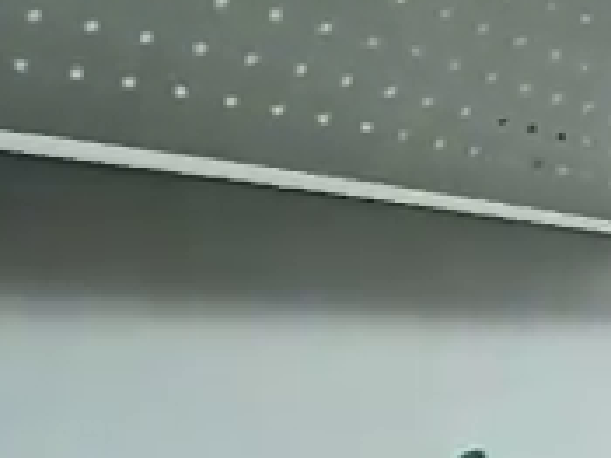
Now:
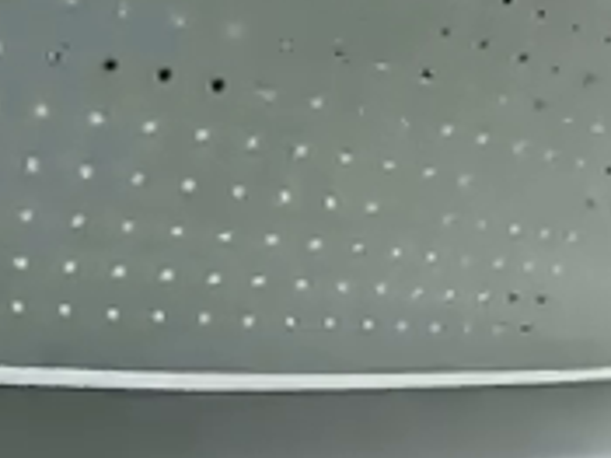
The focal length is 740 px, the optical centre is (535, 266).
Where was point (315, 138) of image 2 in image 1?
out of view
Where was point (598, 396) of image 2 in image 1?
[593, 249]
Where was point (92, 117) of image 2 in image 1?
out of view
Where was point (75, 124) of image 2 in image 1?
out of view
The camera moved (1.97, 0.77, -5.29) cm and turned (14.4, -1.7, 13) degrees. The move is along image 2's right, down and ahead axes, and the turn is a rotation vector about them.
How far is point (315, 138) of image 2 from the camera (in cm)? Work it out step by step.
Match in image 1: out of view, so can't triangulate
Depth by eye ≈ 34.7 cm
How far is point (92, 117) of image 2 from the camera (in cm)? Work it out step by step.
Match in image 1: out of view, so can't triangulate
Depth by eye ≈ 27.6 cm
